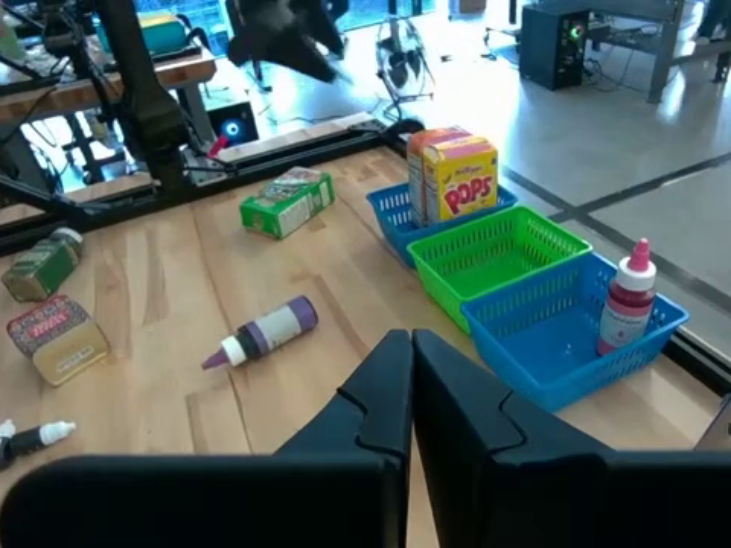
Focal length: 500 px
At what distance from the camera does point column 227, row 125 appear, in m? Number only.
Answer: 2.46
At what distance from the camera does point column 130, row 428 appear, in m? Number only.
Answer: 0.44
At what distance from the camera does point column 568, row 69 appear, in m? Number only.
Answer: 3.28
At what distance from the camera does point column 628, row 268 appear, in m? Number only.
Answer: 0.38
At what distance from the camera does point column 574, row 108 appear, in m? Number only.
Answer: 3.06
At what distance from the camera does point column 606, row 105 appear, in m? Number only.
Answer: 3.04
